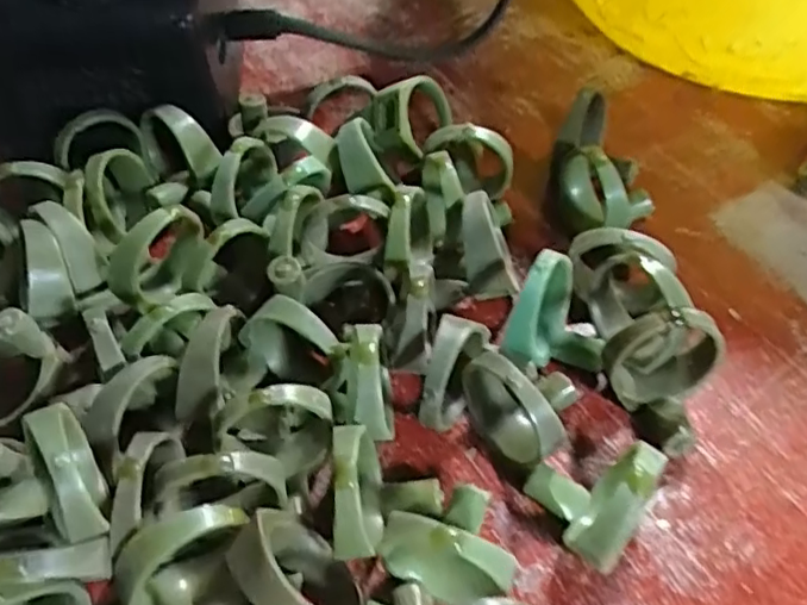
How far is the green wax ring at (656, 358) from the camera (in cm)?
16.5
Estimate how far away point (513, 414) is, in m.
0.154
